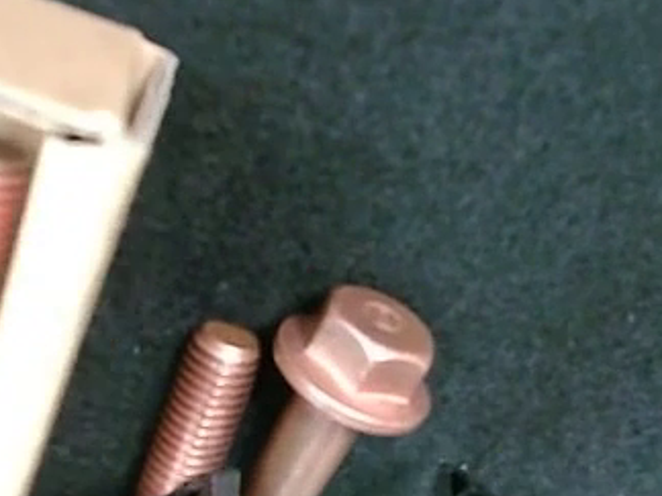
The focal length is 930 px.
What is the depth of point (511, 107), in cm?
14.0
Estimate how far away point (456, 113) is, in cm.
14.0
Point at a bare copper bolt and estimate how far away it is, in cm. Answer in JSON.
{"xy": [221, 354], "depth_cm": 14.5}
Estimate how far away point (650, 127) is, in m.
0.143
